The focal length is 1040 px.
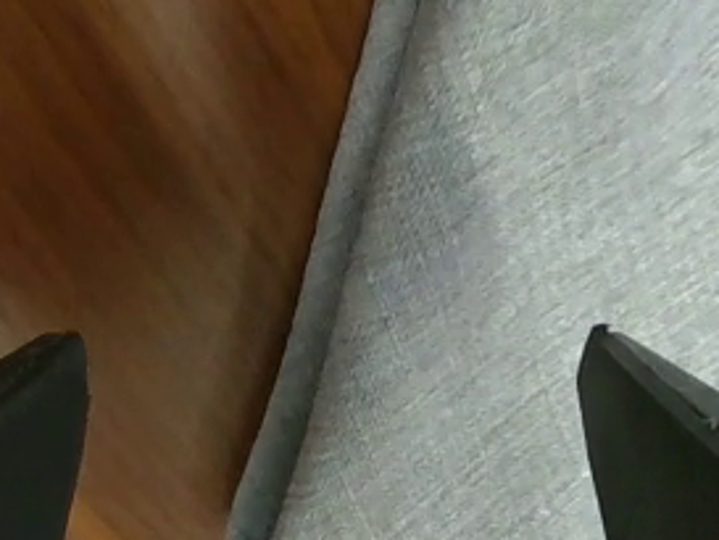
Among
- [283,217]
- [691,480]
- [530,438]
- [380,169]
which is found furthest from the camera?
[530,438]

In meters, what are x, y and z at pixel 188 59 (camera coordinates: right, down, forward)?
(-0.028, -0.035, 0.170)

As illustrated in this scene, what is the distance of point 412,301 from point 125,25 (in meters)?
0.065

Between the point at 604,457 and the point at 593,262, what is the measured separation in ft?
0.197

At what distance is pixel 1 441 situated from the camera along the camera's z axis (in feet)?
0.368

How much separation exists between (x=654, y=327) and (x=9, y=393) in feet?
0.441

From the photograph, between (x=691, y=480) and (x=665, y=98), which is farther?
(x=665, y=98)

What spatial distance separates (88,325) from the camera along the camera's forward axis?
18.5 centimetres

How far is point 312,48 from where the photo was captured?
0.572 ft

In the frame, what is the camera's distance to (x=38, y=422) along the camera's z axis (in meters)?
0.126

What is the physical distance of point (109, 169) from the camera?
0.174 m

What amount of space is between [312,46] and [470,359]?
63mm

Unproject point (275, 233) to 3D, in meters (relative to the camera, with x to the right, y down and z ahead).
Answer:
(-0.015, -0.007, 0.187)

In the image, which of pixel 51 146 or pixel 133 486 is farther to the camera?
pixel 133 486

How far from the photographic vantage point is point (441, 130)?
0.156 meters

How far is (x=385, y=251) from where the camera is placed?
0.169 meters

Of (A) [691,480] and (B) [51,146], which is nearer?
(A) [691,480]

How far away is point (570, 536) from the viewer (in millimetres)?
224

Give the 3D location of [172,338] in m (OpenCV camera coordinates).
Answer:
(-0.034, 0.012, 0.190)

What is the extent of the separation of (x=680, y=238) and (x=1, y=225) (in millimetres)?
124

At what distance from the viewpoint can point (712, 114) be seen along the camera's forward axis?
0.188 metres

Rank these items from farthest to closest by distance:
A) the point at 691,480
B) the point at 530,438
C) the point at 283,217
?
1. the point at 530,438
2. the point at 283,217
3. the point at 691,480

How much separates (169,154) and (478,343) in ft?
0.210
